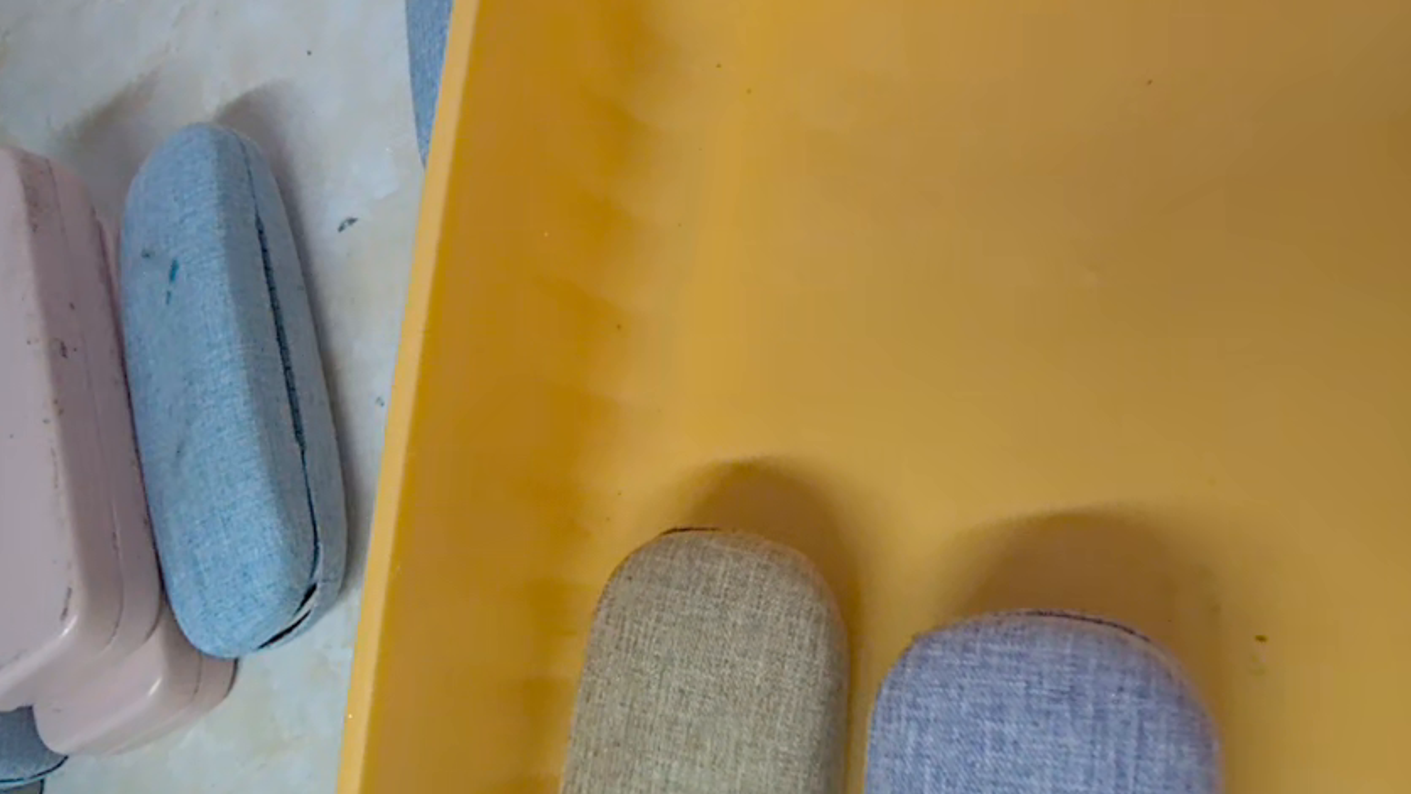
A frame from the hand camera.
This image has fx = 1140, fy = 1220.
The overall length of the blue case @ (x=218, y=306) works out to 158 mm.
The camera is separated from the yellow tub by 217 mm.
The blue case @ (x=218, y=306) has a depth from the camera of 344 mm.
